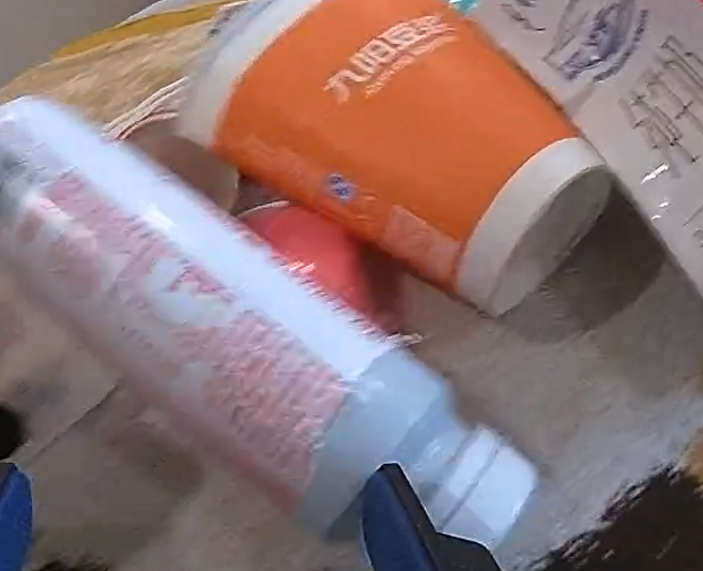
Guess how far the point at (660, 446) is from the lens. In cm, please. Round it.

The depth is 16cm.

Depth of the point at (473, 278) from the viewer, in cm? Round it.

17cm.

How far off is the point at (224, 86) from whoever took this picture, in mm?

That's 195mm.

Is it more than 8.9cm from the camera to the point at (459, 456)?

Yes.

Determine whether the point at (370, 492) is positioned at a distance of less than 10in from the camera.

Yes.

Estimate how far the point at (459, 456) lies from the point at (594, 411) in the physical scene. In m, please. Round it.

0.06m

